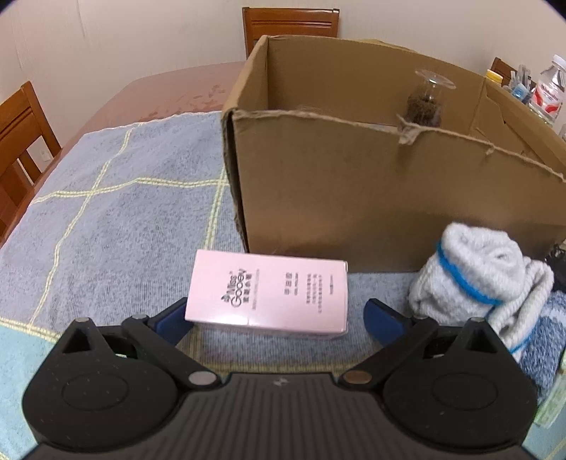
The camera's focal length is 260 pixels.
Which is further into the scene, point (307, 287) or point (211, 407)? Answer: point (307, 287)
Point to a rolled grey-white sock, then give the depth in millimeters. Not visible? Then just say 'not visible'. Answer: (474, 280), 90 mm
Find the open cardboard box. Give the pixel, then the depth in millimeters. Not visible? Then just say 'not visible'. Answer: (354, 184), 102 mm
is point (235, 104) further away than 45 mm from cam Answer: yes
